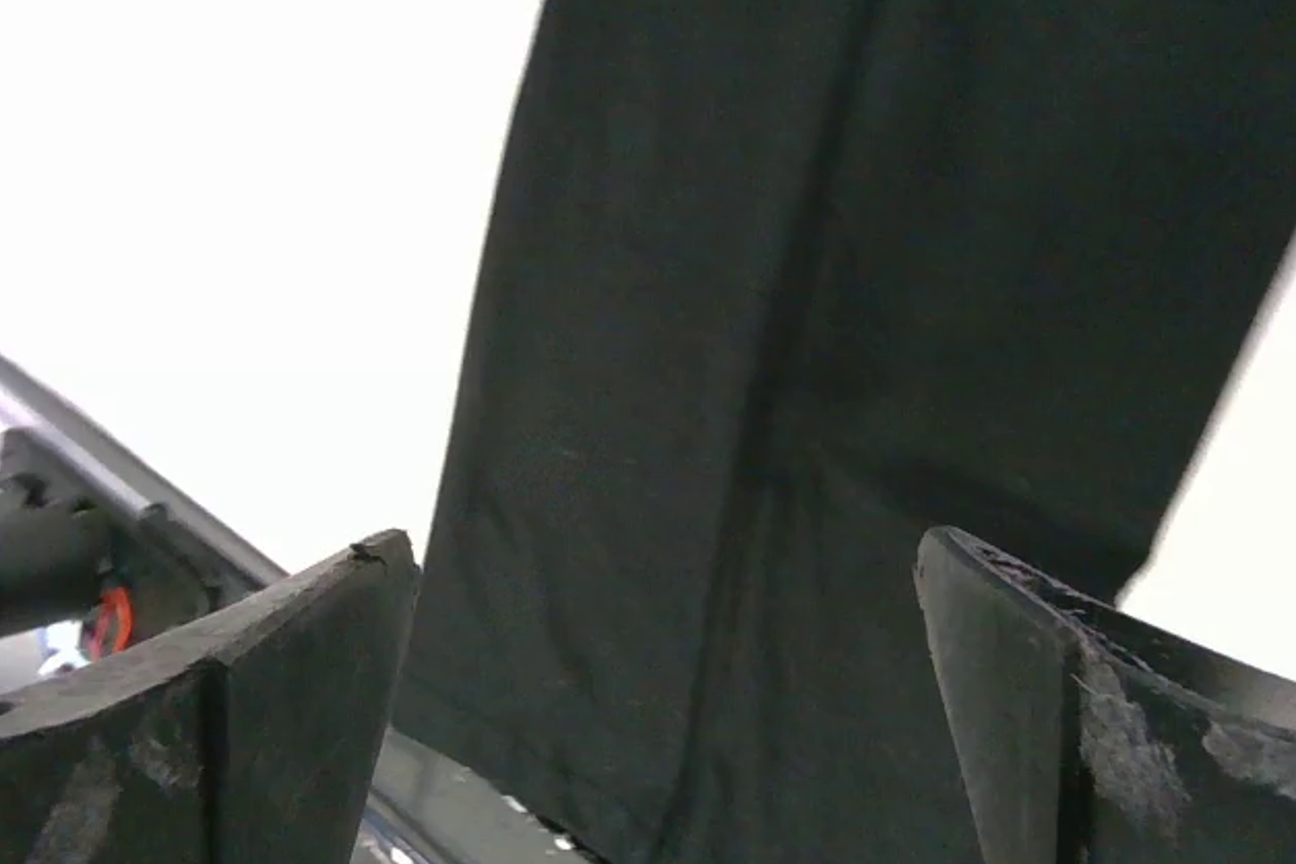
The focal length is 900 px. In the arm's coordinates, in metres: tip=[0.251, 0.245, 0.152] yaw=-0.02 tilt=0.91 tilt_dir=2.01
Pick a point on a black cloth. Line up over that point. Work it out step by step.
Black cloth: at (860, 348)
Where the gripper would land: (905, 461)
Offset right in the picture ≈ -0.014 m
Offset up in the picture ≈ 0.035 m
Picture right, in the arm's axes = (cos(yaw), sin(yaw)) = (cos(-0.02), sin(-0.02)) = (1.000, -0.020)
Picture up, in the arm's axes = (-sin(yaw), cos(yaw)) = (0.020, 1.000)
Move = offset right * picture right + offset up * picture up = -0.014 * (1.000, -0.020) + 0.035 * (0.020, 1.000) = (-0.013, 0.035) m
Goal = tip + move = (0.251, 0.245) + (-0.013, 0.035) = (0.238, 0.280) m
Length of the move = sqrt((-0.013)^2 + 0.035^2) = 0.037 m
Lined up before the move (within 0.02 m)? 0.037 >= 0.02, so no
